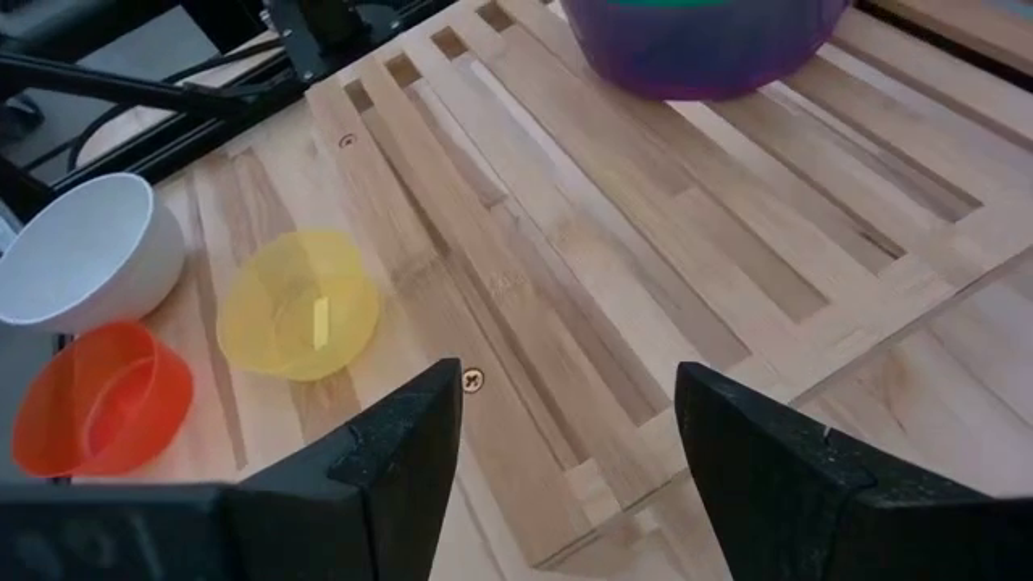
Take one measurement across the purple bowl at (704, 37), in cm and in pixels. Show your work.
Actual size: about 8.4 cm
Edge pixels: (583, 50), (815, 50)
Size in the image = 815 - 583 = 232 px
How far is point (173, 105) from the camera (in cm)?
54.8
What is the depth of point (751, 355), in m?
0.149
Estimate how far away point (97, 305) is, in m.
0.411
